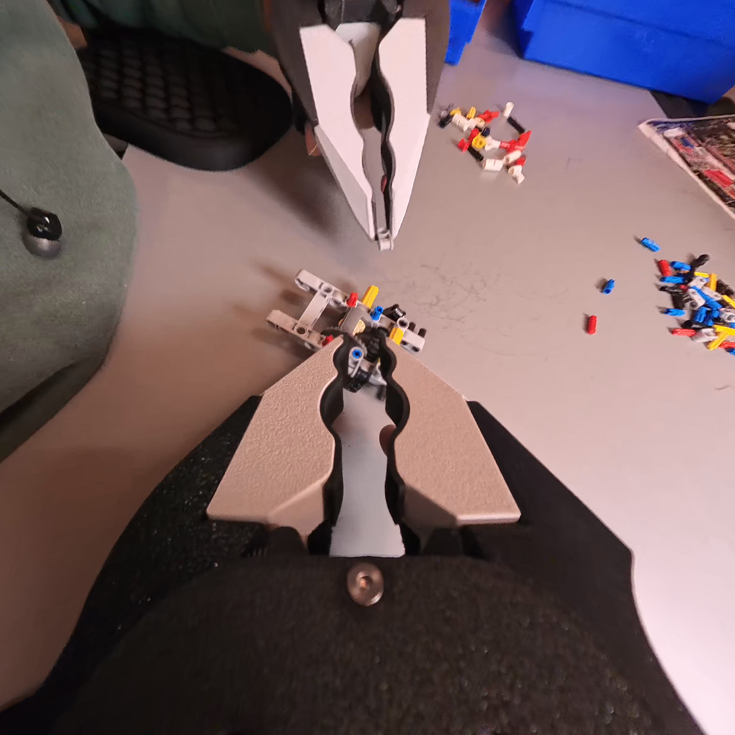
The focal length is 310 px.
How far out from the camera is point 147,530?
0.198ft

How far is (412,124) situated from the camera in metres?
0.168

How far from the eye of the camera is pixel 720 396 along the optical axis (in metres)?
0.215

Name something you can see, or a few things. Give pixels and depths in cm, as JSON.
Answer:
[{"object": "printed booklet", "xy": [700, 151], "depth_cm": 35.1}]

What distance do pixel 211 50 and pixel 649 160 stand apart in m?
0.451

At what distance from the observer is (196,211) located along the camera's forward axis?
221 mm

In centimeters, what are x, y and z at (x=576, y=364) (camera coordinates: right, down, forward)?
(14.3, -0.2, 21.1)

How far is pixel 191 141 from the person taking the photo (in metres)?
0.224

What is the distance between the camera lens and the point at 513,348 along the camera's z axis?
209 millimetres

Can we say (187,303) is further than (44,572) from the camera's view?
Yes

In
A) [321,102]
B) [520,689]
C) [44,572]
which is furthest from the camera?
[321,102]

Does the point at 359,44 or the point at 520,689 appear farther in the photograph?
the point at 359,44

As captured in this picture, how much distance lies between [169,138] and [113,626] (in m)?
0.292

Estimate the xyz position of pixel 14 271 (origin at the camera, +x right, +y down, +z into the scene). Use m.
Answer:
(-0.153, -0.041, 0.134)

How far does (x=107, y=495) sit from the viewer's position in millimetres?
145

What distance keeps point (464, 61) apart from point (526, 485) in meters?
0.495

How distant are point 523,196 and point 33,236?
0.337 meters

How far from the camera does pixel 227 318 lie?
190mm
